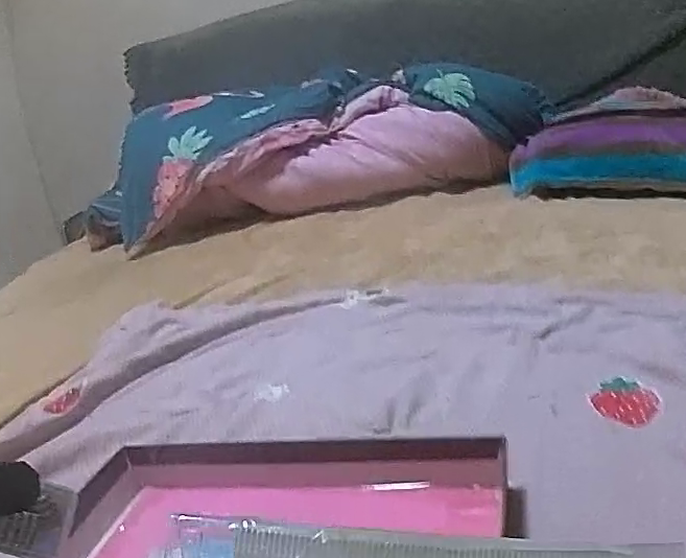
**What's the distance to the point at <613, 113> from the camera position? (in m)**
1.180 m

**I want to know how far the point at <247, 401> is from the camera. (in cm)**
58.0 cm

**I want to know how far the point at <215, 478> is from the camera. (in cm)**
46.1 cm

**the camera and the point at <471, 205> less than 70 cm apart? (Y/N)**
N

